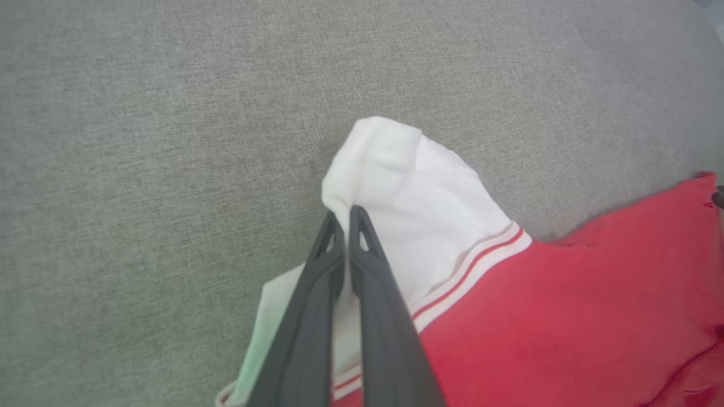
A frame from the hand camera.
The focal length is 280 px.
Could you estimate how far the spot at [257, 121] is from the camera?
(1) 291 millimetres
(2) 579 millimetres
(3) 146 millimetres
(3)

Hey, which is nearer the camera, the spot at [371, 110] or the spot at [175, 189]?
(1) the spot at [175, 189]
(2) the spot at [371, 110]
(1)

Distance of the spot at [222, 250] from the lens?
(1) 269 millimetres
(2) 131 millimetres
(2)

